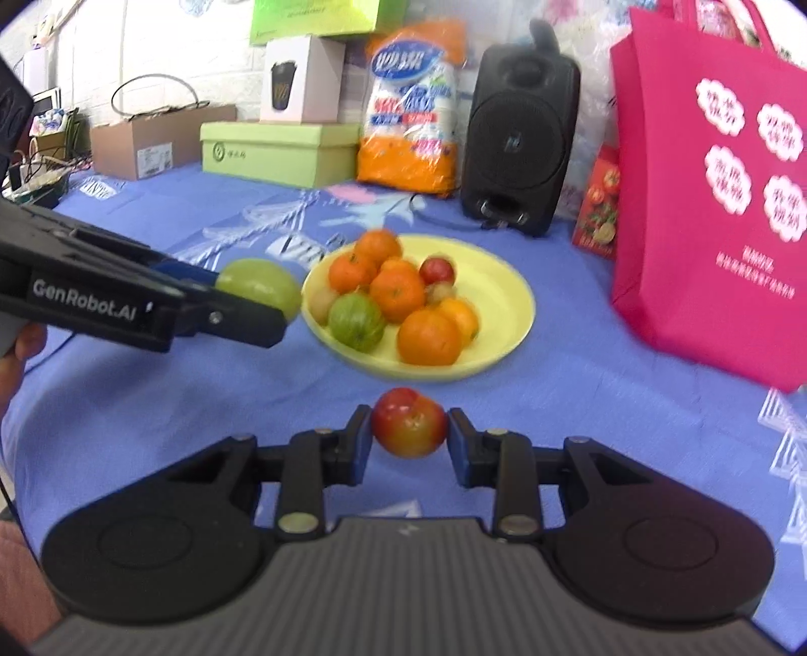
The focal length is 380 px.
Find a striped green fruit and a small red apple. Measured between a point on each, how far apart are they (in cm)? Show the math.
Striped green fruit: pixel (356, 315), depth ≈ 24.0 cm
Small red apple: pixel (410, 423), depth ≈ 12.2 cm
Difference across the image ≈ 5.1 cm
Depth difference = 24.0 - 12.2 = 11.8 cm
Straight-line distance = sqrt(difference across the image^2 + depth difference^2) = sqrt(5.1^2 + 11.8^2) = 12.9 cm
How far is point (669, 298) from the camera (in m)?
0.257
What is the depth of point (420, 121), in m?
0.457
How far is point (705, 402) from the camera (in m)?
0.231
